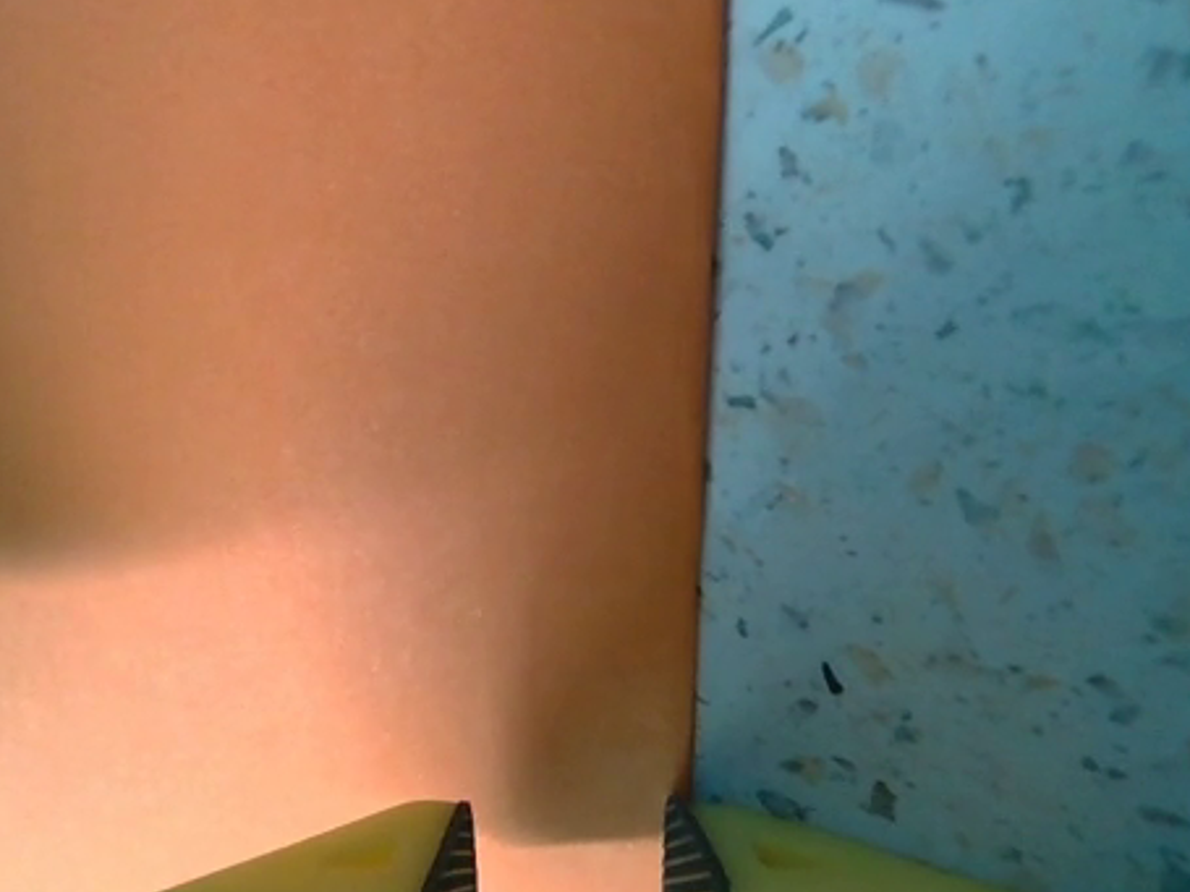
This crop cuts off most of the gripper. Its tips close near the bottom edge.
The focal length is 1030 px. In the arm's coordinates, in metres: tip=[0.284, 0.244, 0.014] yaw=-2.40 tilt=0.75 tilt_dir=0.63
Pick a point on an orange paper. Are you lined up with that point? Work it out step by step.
Orange paper: at (268, 304)
Going straight down, the gripper lands at: (596, 833)
Offset right in the picture ≈ -0.030 m
Offset up in the picture ≈ 0.047 m
Picture right, in the arm's axes = (cos(yaw), sin(yaw)) = (cos(-2.40), sin(-2.40)) = (-0.737, -0.675)
Picture up, in the arm's axes = (-sin(yaw), cos(yaw)) = (0.675, -0.737)
Move = offset right × picture right + offset up × picture up = -0.030 × (-0.737, -0.675) + 0.047 × (0.675, -0.737) = (0.054, -0.014) m
New position = tip + move = (0.284, 0.244) + (0.054, -0.014) = (0.338, 0.230) m
Distance to move = √(0.054² + (-0.014)²) = 0.056 m
Lined up (within 0.02 m)? 0.056 ≥ 0.02, so no
